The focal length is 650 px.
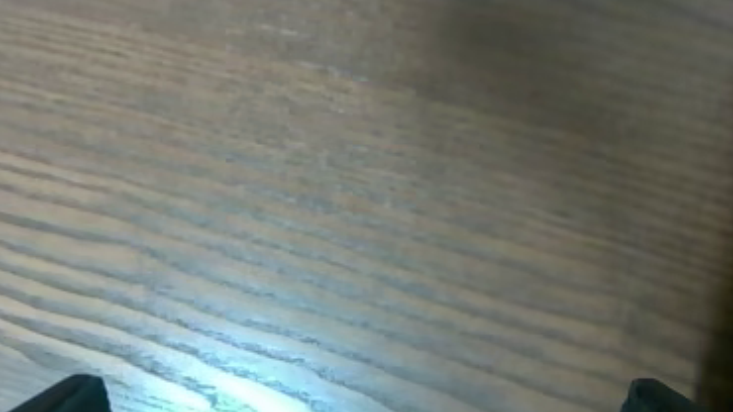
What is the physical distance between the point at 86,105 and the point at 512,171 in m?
0.177

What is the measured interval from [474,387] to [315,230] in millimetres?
88

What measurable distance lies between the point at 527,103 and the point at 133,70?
0.532ft

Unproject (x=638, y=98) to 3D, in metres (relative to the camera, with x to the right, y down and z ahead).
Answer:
(0.109, -0.043, 0.257)

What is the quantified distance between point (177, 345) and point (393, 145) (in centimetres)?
11.9

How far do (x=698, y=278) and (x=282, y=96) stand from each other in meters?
0.180

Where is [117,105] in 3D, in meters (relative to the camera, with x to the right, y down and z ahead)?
(-0.103, -0.042, 0.263)

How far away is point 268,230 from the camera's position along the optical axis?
260 mm

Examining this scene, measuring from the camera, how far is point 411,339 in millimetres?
258

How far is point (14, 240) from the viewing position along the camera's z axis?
0.263m

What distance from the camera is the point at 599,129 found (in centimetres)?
25.7

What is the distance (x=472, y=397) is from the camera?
10.09 inches

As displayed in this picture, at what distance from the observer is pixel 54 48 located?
0.868ft

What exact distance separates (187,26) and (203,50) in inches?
0.48

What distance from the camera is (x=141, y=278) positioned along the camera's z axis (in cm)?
26.1

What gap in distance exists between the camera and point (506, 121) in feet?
0.848

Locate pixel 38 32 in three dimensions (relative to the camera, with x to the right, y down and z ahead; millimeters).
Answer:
(-138, -73, 265)

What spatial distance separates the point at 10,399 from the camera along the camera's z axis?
26.2 centimetres
